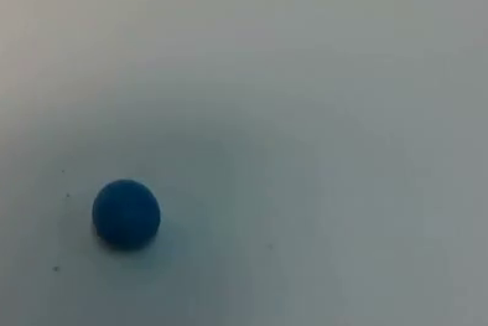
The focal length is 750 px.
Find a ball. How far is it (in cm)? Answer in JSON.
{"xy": [128, 213], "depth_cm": 45.3}
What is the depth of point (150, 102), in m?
0.546
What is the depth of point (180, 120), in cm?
53.5
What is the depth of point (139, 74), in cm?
56.0
